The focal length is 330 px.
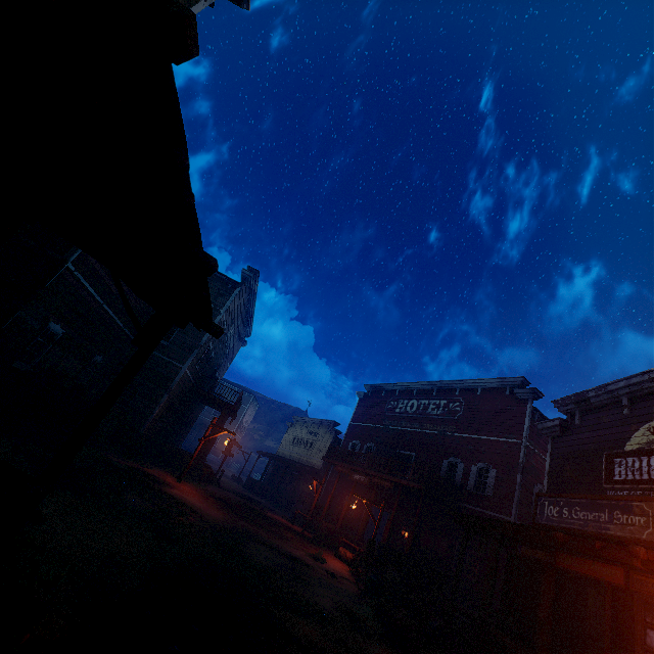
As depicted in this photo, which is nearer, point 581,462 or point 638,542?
point 638,542

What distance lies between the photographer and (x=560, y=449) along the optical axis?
12094 millimetres

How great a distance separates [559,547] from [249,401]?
47.7 m

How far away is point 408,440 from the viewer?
952 inches

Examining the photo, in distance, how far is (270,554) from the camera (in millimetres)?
10578

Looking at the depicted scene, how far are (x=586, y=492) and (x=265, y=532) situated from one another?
1192cm

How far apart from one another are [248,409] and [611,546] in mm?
50102

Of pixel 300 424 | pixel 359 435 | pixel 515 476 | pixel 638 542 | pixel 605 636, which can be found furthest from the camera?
pixel 300 424

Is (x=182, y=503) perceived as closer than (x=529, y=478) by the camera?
Yes

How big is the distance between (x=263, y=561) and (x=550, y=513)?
7995 millimetres

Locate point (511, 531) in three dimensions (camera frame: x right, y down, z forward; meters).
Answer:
(5.43, 6.04, 9.63)

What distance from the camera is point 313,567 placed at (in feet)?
38.3

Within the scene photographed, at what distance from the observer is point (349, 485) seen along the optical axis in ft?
85.6

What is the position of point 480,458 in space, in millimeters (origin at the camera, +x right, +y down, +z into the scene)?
(9017, 7699, 19172)

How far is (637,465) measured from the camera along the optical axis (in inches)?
357

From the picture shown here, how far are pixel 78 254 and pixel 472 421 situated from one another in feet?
72.2

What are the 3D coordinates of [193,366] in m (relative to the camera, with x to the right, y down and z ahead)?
(-8.02, 2.37, 19.67)

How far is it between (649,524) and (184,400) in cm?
2202

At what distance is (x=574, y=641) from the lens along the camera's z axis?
9.34 m

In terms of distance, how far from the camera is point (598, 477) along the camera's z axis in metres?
10.1

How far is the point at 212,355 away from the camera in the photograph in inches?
891

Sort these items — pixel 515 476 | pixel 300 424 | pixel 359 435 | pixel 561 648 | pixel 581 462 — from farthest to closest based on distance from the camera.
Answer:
pixel 300 424 → pixel 359 435 → pixel 515 476 → pixel 581 462 → pixel 561 648

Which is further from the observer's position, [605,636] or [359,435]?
[359,435]
